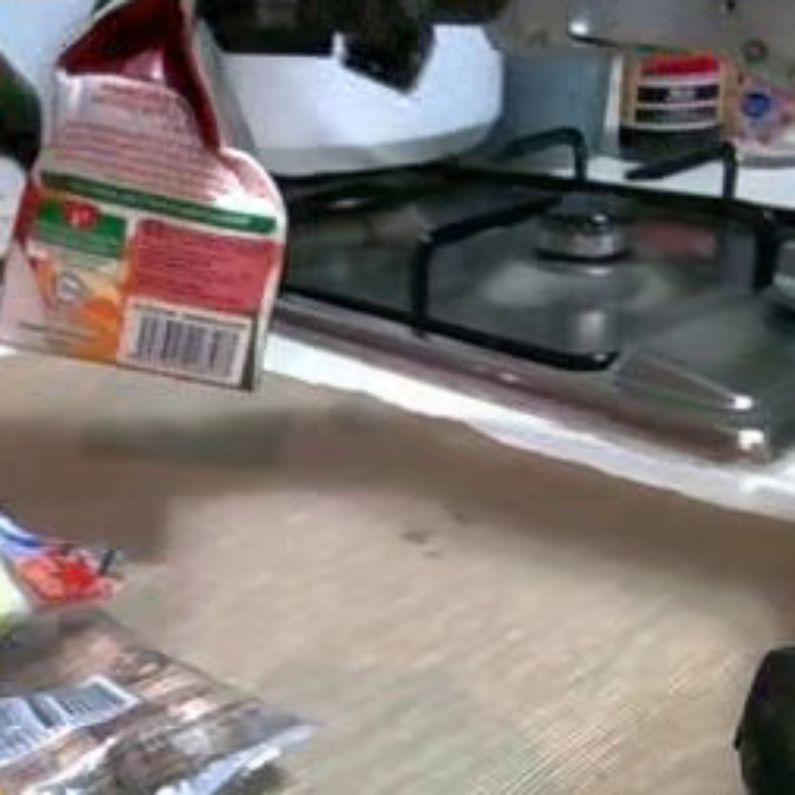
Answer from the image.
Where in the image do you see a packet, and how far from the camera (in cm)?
x=146, y=234, 29 cm
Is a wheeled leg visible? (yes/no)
no
